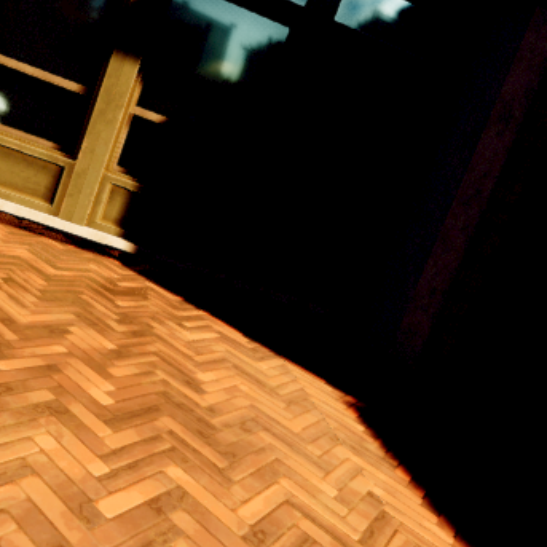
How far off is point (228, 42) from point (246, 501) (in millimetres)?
3859

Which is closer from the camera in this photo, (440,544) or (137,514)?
(137,514)

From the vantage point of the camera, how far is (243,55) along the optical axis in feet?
14.8

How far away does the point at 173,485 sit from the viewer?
1873 millimetres

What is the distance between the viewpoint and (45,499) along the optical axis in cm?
152

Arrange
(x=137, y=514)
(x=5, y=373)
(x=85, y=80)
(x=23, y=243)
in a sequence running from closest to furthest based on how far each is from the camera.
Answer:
1. (x=137, y=514)
2. (x=5, y=373)
3. (x=23, y=243)
4. (x=85, y=80)

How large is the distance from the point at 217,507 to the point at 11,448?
0.74m

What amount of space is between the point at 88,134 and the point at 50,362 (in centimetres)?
258

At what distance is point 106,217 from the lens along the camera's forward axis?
4.51 m

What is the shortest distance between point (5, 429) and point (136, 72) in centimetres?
338

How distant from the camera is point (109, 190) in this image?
175 inches

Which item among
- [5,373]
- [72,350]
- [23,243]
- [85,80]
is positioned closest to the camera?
[5,373]

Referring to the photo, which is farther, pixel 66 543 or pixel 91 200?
pixel 91 200

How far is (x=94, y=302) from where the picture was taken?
10.8ft

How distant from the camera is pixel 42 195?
14.1 feet

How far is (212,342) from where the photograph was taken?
3.52 m

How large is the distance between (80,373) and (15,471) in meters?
0.77

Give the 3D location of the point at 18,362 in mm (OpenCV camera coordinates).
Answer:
(-1144, 396, 2167)

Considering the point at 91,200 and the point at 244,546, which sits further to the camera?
the point at 91,200

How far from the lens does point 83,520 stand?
152 centimetres

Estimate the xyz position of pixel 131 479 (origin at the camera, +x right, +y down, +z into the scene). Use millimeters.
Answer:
(-508, 711, 1797)

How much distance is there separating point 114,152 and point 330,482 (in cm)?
328

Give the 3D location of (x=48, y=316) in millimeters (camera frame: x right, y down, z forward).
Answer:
(-1287, 242, 2767)
